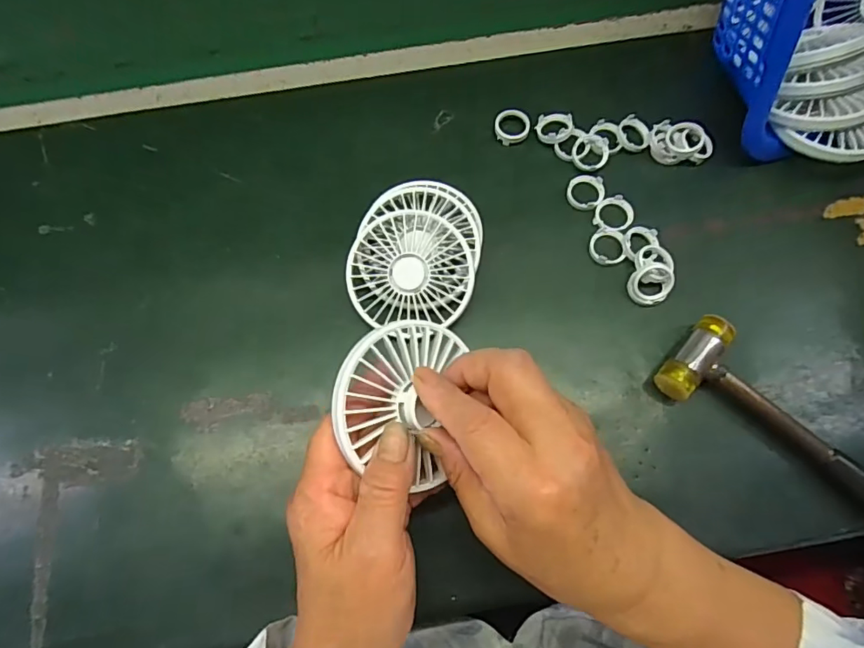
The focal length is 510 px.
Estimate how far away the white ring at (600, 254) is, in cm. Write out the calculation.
Endpoints: (588, 248), (625, 249)
Physical size ≈ 2.7 cm
Apparent size = sqrt((625 - 588)^2 + (249 - 248)^2) = 37 px
Depth = focal length * physical size / apparent size = 510 * 2.7 / 37 = 37.2 cm
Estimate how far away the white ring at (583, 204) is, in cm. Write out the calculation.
Endpoints: (565, 192), (605, 192)
Physical size ≈ 3.0 cm
Apparent size = 605 - 565 = 40 px
Depth = focal length * physical size / apparent size = 510 * 3.0 / 40 = 38.2 cm
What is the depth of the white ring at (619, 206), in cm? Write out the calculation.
Endpoints: (594, 213), (634, 213)
Physical size ≈ 3.0 cm
Apparent size = 634 - 594 = 40 px
Depth = focal length * physical size / apparent size = 510 * 3.0 / 40 = 38.2 cm
